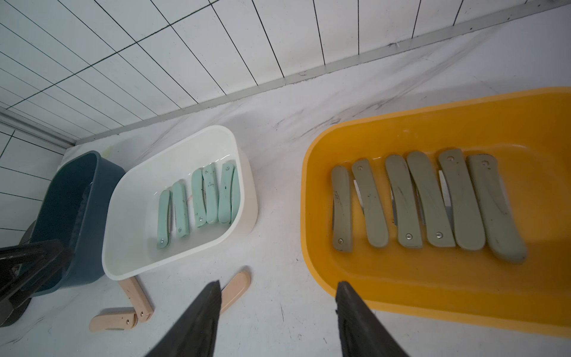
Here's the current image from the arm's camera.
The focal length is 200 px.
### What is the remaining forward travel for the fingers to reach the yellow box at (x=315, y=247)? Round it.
It's 9cm.

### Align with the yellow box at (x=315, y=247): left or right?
For the yellow box at (x=315, y=247), it's right.

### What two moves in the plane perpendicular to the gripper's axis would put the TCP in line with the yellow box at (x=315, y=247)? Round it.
It's 4cm right and 6cm down.

